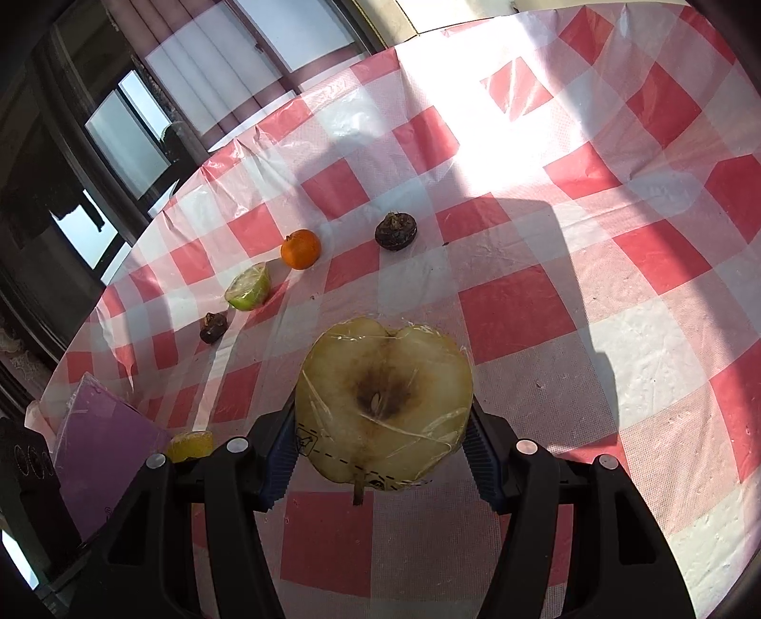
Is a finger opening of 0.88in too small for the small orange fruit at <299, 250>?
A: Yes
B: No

A

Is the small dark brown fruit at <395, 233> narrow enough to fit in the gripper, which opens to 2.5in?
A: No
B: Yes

B

